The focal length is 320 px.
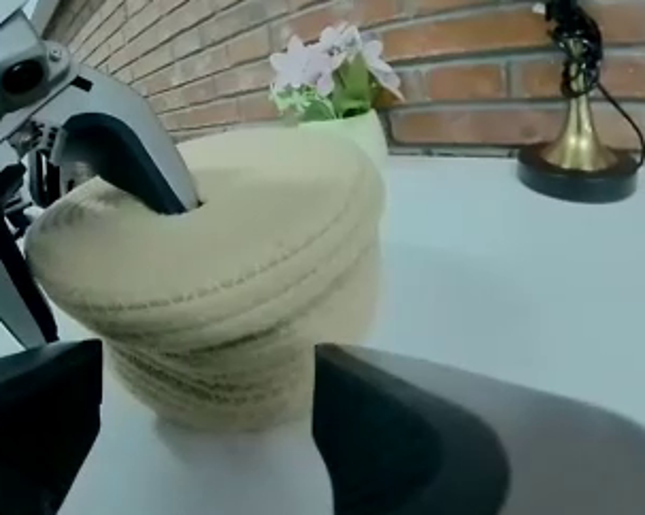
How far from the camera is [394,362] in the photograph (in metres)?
0.088

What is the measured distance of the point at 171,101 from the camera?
71.6 cm

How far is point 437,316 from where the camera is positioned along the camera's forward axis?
0.215m

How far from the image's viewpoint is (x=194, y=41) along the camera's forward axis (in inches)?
22.71

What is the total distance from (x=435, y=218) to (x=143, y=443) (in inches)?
11.59

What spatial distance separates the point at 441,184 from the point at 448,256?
0.148 m

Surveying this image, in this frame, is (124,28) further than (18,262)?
Yes

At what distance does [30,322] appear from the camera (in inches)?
4.03

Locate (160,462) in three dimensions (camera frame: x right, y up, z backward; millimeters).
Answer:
(-68, -104, -134)

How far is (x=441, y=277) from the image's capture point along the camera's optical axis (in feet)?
0.808

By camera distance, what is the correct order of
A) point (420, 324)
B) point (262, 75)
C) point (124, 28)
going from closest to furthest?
point (420, 324), point (262, 75), point (124, 28)

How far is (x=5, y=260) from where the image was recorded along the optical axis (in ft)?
0.303

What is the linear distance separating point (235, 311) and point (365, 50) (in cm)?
41.3

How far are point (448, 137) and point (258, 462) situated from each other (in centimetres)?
45.9

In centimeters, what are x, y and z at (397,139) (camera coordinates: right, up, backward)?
(12.1, 17.5, -49.8)

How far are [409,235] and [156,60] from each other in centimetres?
78.9

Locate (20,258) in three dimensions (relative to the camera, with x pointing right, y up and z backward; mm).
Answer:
(-131, -7, -102)

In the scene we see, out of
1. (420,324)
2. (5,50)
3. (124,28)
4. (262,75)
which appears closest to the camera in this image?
(5,50)

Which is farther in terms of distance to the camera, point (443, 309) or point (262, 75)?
point (262, 75)

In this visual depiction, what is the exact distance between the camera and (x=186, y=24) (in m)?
0.559

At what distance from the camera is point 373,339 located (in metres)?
0.206

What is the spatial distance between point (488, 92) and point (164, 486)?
0.505m
